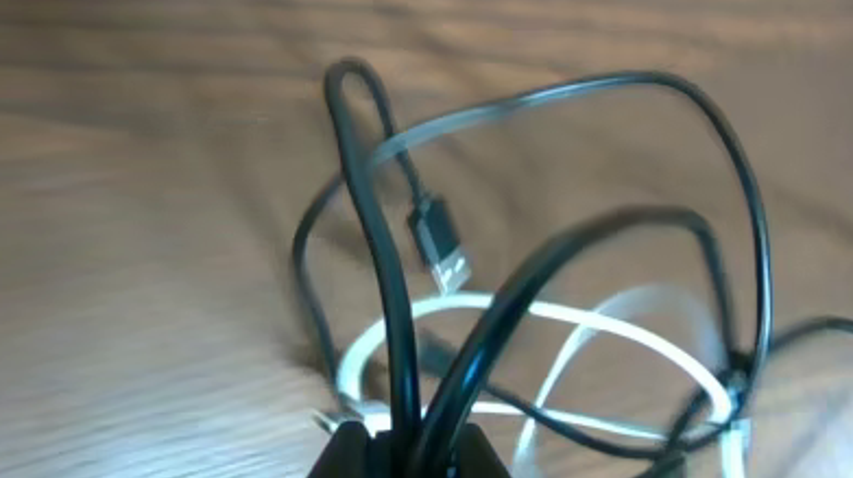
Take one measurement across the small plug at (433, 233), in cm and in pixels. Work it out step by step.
Physical size ~ 3.7 cm
Endpoints: (421, 202), (456, 289)
Size in pixels = sqrt((456 - 421)**2 + (289 - 202)**2) = 94 px
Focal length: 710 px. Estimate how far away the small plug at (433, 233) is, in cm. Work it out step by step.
Distance = focal length * physical size / size in pixels = 710 * 3.7 / 94 = 27.9 cm
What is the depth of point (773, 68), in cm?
36.7
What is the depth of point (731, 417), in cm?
33.2
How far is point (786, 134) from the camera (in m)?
0.367
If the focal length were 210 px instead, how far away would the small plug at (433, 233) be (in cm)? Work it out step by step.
Distance = focal length * physical size / size in pixels = 210 * 3.7 / 94 = 8.3 cm
